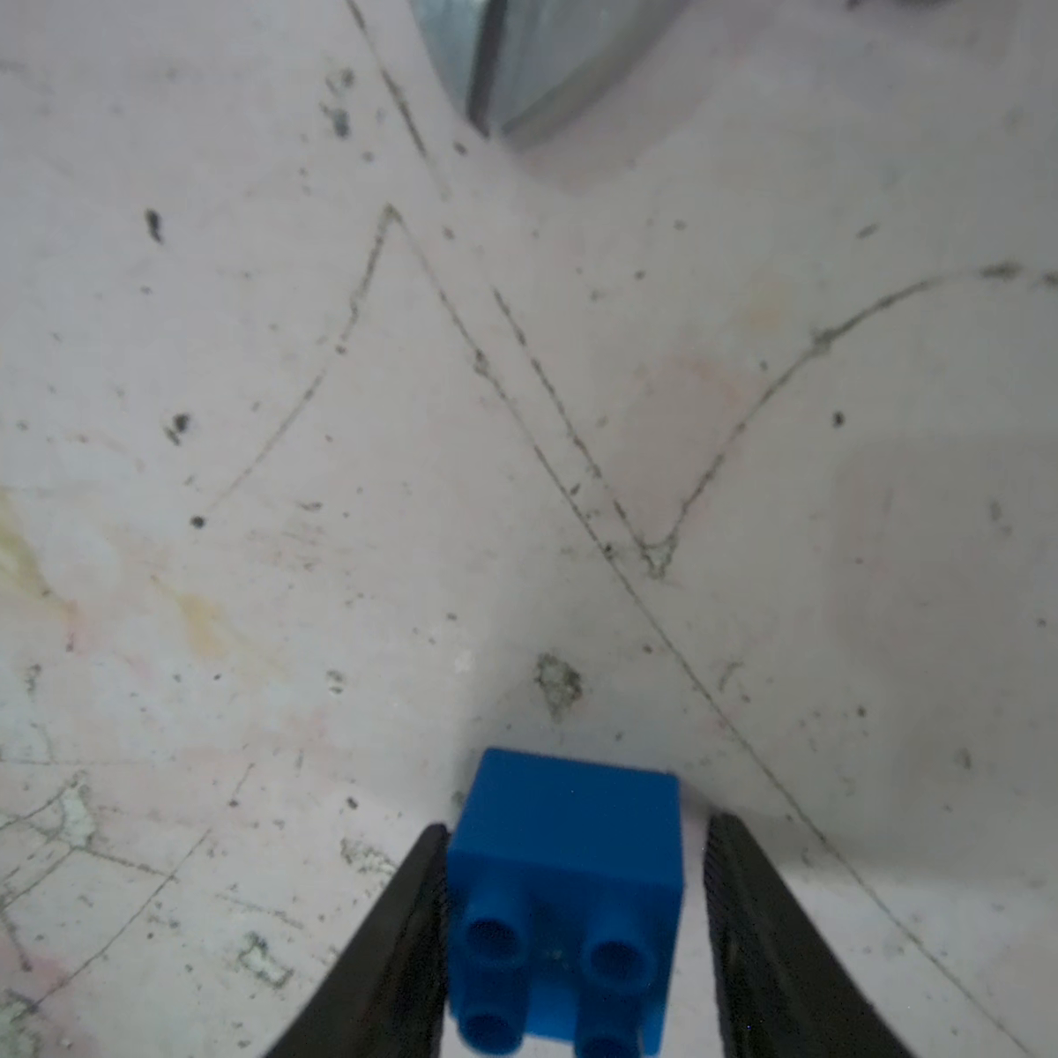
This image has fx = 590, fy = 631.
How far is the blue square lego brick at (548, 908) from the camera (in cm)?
7.7
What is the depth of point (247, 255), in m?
0.079
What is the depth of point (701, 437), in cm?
7.8
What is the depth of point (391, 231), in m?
0.076
